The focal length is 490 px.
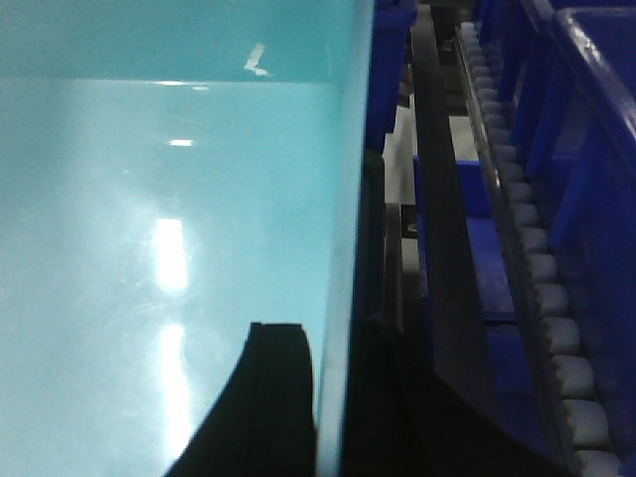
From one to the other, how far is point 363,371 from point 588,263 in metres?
0.352

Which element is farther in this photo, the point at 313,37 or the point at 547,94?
the point at 547,94

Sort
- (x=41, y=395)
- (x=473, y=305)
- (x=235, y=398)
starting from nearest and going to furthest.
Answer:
(x=235, y=398)
(x=41, y=395)
(x=473, y=305)

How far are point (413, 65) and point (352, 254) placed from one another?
619mm

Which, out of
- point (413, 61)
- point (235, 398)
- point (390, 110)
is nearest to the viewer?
point (235, 398)

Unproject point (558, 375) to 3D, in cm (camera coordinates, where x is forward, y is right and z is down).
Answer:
(37.4, 18.1, 11.5)

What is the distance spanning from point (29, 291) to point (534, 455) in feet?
0.663

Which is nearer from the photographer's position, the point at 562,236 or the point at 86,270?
the point at 86,270

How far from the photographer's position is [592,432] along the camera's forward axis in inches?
13.27

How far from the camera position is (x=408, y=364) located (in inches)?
3.69

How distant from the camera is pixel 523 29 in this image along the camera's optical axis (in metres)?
0.560

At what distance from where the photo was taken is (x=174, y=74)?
220mm

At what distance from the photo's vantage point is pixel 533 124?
521 millimetres

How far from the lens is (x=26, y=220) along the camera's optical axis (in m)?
0.208

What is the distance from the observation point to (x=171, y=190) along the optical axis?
0.211 meters

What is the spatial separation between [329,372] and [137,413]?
5.54 inches

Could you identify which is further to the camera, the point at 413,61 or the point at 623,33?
the point at 413,61

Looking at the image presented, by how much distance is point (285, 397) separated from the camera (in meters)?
0.086

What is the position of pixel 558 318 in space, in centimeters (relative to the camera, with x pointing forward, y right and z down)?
(40.6, 19.7, 7.9)

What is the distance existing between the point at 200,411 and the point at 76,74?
157 mm

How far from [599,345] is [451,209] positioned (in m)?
0.169

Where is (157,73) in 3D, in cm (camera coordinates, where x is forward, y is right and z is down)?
(21.9, -7.1, -6.6)

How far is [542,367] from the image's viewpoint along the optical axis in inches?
15.34
